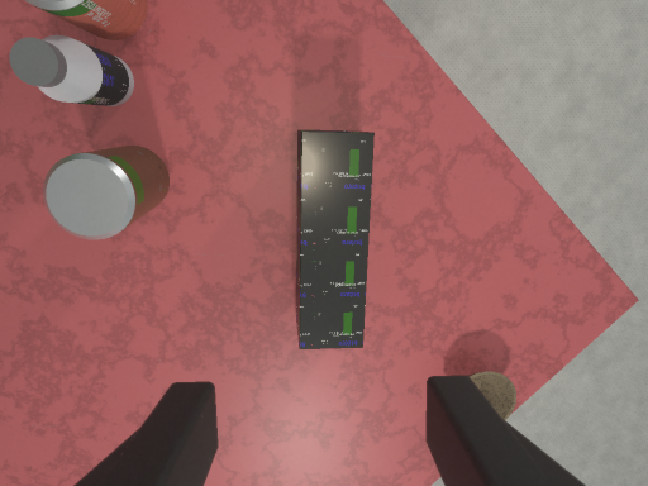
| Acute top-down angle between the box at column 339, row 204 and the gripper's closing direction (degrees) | 88 |
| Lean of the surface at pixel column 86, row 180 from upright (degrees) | 90 |
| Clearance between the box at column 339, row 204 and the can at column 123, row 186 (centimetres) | 13 |
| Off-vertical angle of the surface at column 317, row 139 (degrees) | 90 |
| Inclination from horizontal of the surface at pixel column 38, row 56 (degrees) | 0 |
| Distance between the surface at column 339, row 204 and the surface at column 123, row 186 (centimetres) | 18 |
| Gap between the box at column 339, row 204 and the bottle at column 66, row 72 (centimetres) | 16 |
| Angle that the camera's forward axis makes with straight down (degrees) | 16 |
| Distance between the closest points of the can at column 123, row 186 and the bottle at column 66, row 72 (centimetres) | 4 |
